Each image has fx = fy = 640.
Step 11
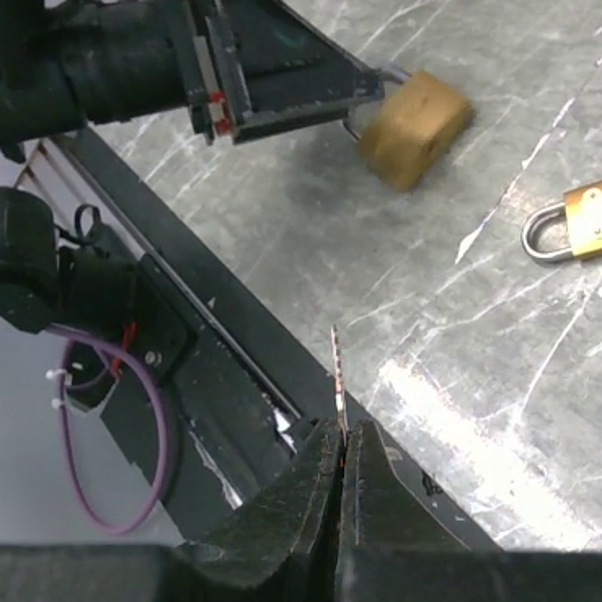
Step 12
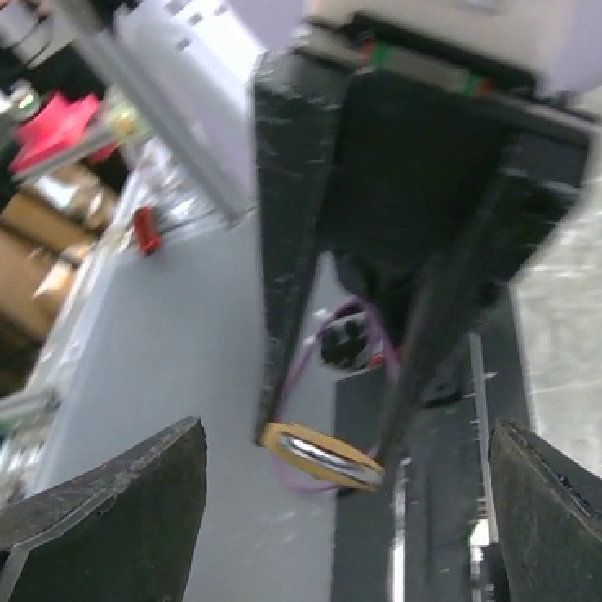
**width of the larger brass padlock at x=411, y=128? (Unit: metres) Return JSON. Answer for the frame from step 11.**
{"answer_m": 0.048}

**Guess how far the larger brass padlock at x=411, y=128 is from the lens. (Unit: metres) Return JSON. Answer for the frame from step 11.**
{"answer_m": 0.389}

